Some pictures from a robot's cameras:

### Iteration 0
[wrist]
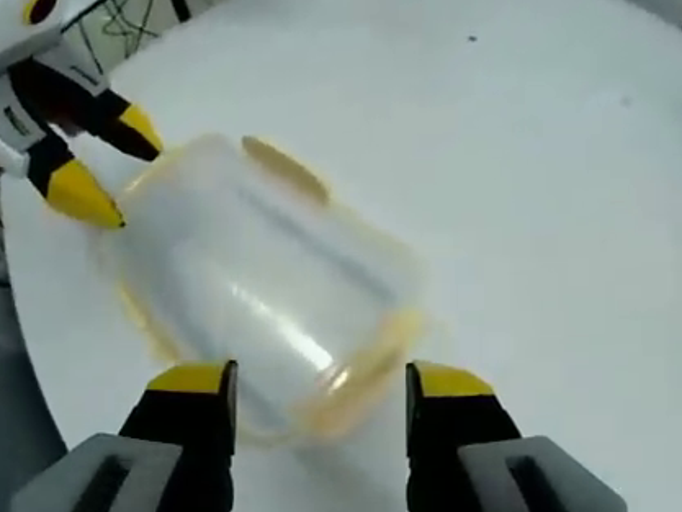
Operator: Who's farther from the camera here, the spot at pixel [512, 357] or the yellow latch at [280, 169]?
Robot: yellow latch at [280, 169]
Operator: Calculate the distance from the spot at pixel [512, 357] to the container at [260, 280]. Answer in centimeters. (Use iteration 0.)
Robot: 16.9

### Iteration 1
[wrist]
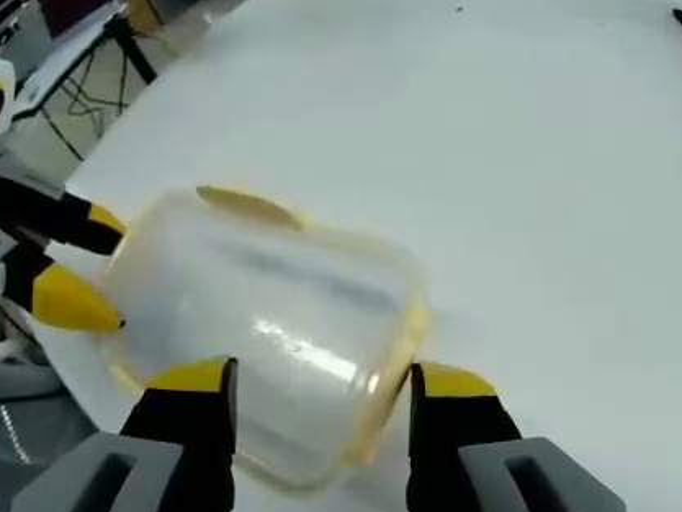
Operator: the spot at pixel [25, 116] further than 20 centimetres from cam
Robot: yes

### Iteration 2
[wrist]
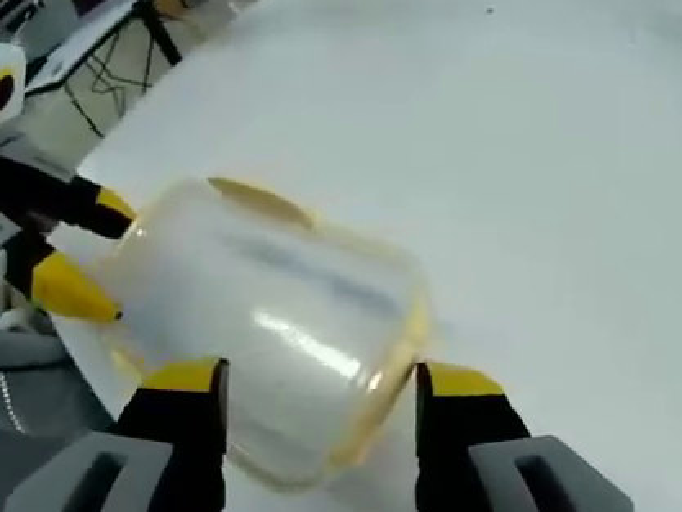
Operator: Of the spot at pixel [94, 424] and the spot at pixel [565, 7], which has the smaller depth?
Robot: spot at pixel [94, 424]
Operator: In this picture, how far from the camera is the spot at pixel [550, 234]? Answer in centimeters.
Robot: 19.5
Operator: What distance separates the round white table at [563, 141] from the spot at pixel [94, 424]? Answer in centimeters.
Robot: 44.1

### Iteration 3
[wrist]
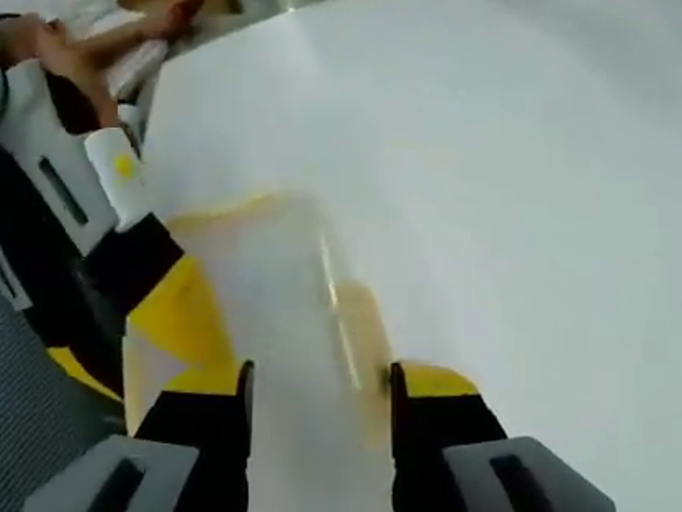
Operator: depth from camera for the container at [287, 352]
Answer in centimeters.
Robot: 20.2
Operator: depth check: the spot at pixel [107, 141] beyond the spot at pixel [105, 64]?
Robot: no
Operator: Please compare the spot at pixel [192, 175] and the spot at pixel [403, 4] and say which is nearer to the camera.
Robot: spot at pixel [192, 175]
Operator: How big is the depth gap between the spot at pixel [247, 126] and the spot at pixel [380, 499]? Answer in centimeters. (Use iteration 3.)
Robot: 13.7
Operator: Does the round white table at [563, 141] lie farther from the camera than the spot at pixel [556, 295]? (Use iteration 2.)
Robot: yes
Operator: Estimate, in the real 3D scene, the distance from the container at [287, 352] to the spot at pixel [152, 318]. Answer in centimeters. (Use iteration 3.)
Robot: 11.4
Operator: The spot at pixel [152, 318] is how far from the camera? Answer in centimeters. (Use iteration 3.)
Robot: 9.7
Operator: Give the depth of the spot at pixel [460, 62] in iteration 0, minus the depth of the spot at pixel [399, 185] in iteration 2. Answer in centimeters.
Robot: 7.7
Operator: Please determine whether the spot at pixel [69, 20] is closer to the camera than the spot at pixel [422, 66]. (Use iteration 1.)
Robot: no
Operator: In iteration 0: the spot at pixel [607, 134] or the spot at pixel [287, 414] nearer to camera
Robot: spot at pixel [287, 414]
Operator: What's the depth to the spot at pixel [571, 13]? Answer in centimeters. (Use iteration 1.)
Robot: 30.2
